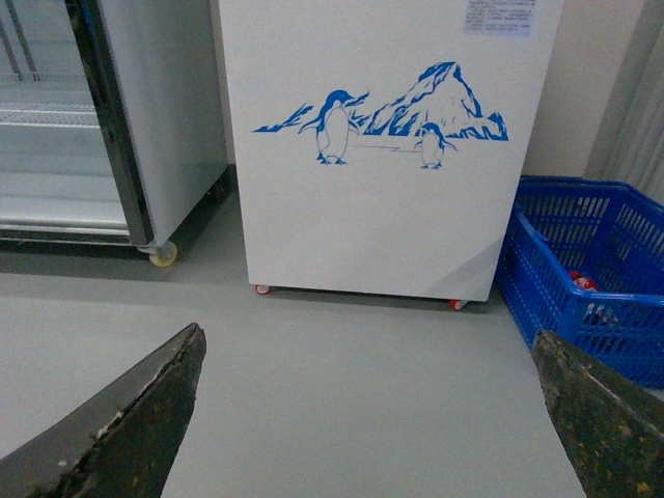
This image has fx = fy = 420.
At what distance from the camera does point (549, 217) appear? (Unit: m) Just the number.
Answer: 0.984
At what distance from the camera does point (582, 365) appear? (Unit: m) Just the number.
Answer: 0.082
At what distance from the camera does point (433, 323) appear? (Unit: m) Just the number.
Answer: 0.869
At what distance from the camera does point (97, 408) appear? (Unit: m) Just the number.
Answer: 0.069
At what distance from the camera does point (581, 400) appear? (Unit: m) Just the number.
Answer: 0.082
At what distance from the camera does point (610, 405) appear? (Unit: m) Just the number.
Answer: 0.075
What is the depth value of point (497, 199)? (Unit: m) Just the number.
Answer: 0.720
